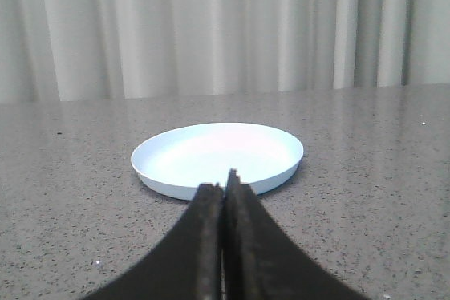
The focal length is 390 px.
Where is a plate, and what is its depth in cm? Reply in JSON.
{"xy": [181, 159], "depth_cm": 45.6}
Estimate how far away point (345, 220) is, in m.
0.318
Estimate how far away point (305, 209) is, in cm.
33.6
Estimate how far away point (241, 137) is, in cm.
49.9
